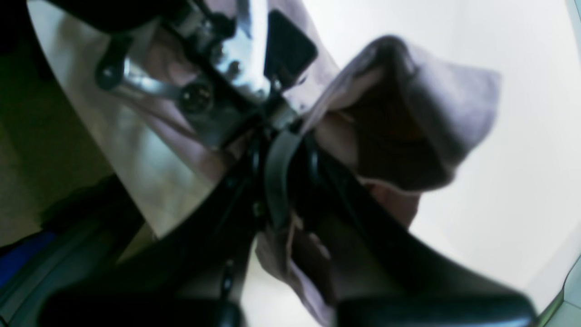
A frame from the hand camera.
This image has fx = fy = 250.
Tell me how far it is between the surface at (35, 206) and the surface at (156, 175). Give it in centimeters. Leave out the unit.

79.7

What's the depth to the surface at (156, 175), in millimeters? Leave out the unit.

210

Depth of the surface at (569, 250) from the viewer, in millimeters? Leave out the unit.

404

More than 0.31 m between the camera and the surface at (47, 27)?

no

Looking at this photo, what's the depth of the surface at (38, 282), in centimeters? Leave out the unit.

22.6

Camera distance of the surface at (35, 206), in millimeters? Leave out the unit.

701

